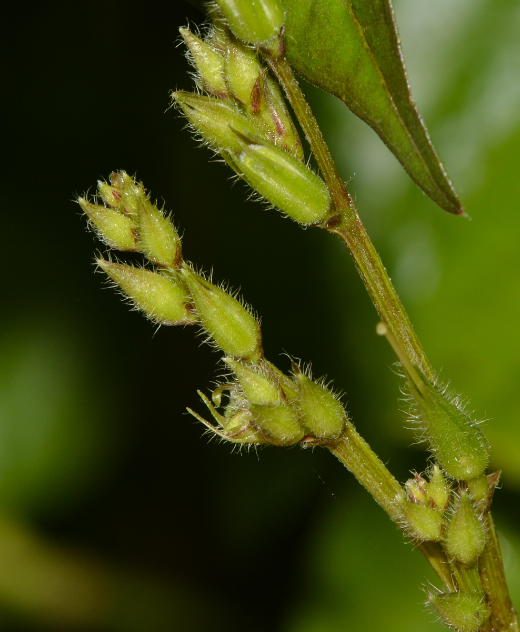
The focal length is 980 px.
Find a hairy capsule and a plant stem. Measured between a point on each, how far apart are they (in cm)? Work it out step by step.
Hairy capsule: at (451, 434), depth ≈ 6.3 cm
Plant stem: at (353, 224), depth ≈ 6.6 cm
Gap in the image plane ≈ 1.5 cm
Depth gap = 6.6 − 6.3 = 0.3 cm
Total distance = √(gap in the image plane² + depth gap²) = √(1.5² + 0.3²) = 1.5 cm
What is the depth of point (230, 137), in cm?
6.4
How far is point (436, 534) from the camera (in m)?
0.07
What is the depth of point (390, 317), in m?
0.07
